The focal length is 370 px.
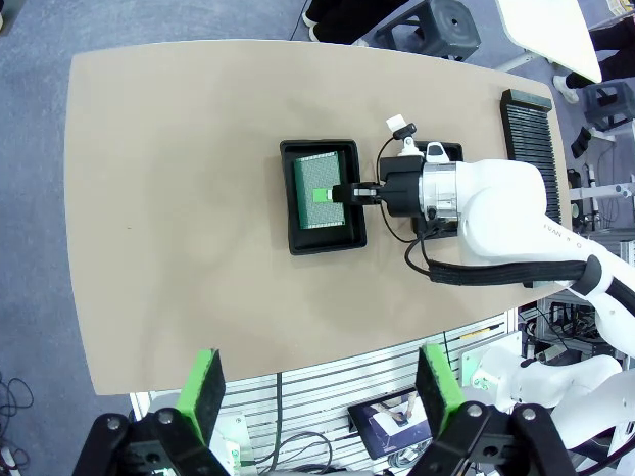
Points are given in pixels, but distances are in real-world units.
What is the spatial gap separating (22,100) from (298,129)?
4.557ft

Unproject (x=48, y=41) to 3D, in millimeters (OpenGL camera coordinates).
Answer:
(-1198, 878, -1141)

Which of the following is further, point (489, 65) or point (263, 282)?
point (489, 65)

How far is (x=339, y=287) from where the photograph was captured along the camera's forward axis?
65.1cm

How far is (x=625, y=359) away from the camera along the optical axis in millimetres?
1289

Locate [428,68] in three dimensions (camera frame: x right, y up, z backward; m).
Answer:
(0.241, 0.370, -0.720)

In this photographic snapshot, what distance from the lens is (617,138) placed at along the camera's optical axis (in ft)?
8.380

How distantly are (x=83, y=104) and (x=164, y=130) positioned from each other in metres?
0.160

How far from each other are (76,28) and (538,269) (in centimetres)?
184.0

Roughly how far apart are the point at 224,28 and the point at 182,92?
1.120 metres

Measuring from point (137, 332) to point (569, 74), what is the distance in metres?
3.096

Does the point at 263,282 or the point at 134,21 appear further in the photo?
the point at 134,21

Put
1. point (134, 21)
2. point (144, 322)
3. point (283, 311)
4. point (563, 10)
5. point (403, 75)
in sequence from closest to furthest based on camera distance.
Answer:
point (144, 322), point (283, 311), point (403, 75), point (563, 10), point (134, 21)

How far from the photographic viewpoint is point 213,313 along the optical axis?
0.580 metres

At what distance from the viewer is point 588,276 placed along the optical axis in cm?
36.4

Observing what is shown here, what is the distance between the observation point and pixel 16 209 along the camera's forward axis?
1.142 meters

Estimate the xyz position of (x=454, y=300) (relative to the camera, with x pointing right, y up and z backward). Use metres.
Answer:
(0.292, -0.133, -0.736)

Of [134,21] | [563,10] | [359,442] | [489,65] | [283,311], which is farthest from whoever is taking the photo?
[489,65]

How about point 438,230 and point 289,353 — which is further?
point 438,230

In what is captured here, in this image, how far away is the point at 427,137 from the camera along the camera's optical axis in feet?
2.343

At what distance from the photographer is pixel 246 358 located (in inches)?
23.48

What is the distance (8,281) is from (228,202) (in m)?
1.279

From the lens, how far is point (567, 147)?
2.219 metres
